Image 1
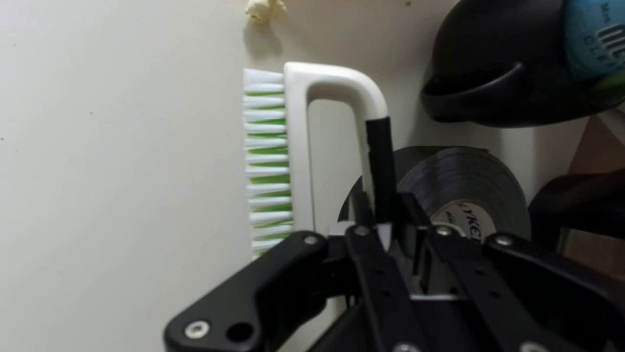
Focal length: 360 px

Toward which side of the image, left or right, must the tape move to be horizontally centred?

left

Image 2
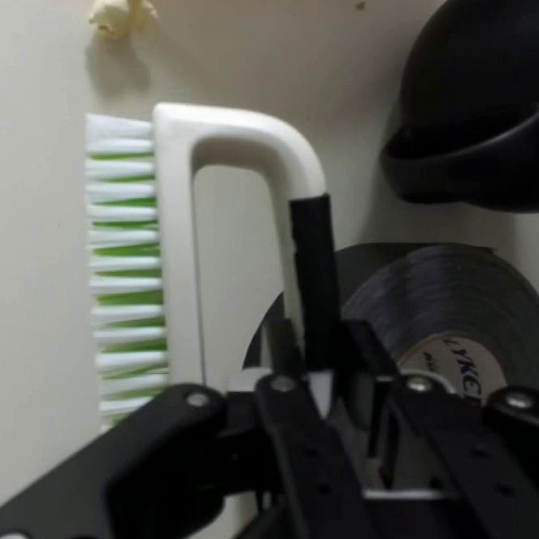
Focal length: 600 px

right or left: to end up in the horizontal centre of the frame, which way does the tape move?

left

